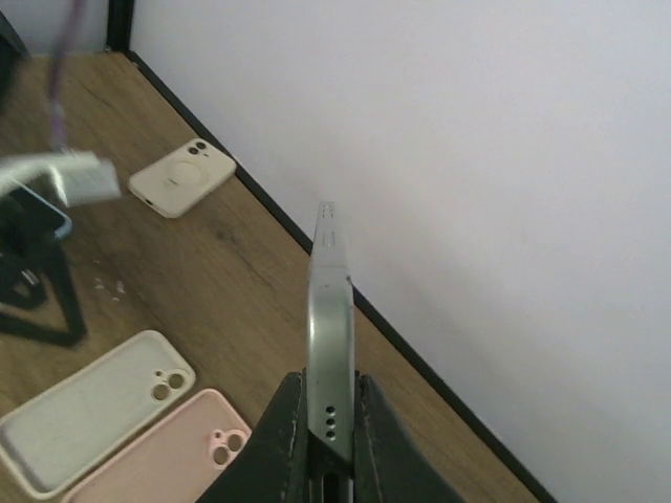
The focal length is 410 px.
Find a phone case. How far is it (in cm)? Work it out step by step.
Position in the image: (70, 427)
Edge pixels: (70, 377), (119, 445)
Apparent size = √((119 − 70)² + (445 − 377)²) = 84 px
Physical size ≈ 7.5 cm
Depth = focal length × physical size / apparent size = 410 × 7.5 / 84 = 36.6 cm
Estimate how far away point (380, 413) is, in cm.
7.3
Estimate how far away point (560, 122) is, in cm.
37.6
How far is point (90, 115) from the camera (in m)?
0.561
